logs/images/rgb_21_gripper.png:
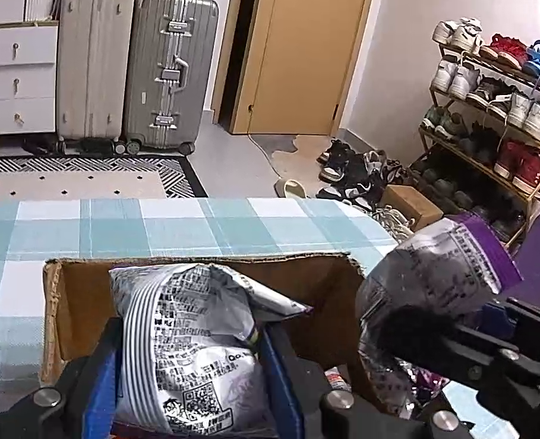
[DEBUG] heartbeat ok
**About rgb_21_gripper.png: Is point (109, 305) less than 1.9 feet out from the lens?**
yes

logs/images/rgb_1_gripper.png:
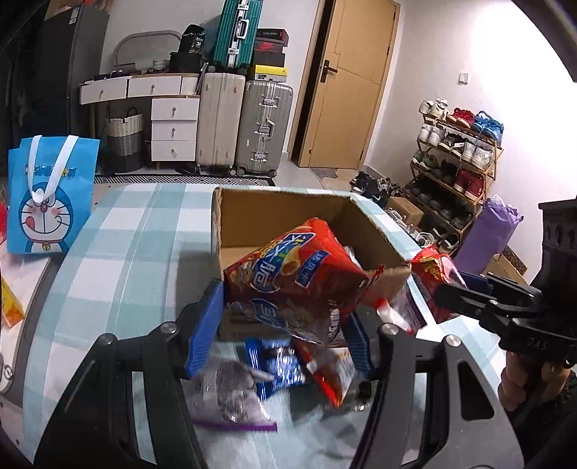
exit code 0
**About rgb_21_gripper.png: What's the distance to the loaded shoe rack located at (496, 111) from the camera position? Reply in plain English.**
It's 5.3 feet away.

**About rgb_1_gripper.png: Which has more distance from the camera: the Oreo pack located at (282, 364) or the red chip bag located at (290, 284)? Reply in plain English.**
The Oreo pack, by depth.

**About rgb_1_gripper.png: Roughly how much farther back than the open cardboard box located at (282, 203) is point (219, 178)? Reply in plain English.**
Around 5.3 feet deeper.

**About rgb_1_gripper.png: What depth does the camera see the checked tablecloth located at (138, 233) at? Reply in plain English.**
Around 1.4 feet.

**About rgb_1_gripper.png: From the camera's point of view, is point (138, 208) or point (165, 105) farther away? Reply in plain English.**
Point (165, 105) is deeper.

